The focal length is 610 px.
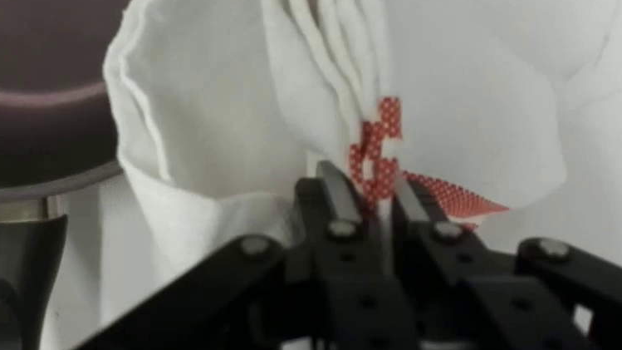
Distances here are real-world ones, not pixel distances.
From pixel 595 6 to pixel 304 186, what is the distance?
0.192 m

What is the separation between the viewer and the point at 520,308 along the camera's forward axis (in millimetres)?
104

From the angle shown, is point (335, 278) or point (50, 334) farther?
point (50, 334)

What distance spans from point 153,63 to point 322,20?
0.157 ft

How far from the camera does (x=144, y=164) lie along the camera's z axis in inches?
6.48

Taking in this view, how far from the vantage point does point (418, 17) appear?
0.522 feet

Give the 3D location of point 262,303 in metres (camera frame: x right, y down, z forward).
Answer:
(-0.010, 0.024, 0.117)

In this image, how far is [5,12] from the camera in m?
0.290

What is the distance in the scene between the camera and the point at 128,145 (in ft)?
0.540

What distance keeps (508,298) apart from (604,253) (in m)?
0.226

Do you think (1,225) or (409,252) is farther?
(1,225)

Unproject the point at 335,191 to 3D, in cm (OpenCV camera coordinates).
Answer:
(0.6, 0.4, 15.2)

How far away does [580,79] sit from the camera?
28.9cm

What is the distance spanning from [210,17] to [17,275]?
0.160 metres

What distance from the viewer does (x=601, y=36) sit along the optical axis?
0.285 m

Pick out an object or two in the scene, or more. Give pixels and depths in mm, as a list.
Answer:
- white towel [210, 76]: 169 mm

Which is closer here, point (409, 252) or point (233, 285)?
point (233, 285)

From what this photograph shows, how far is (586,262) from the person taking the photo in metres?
0.127
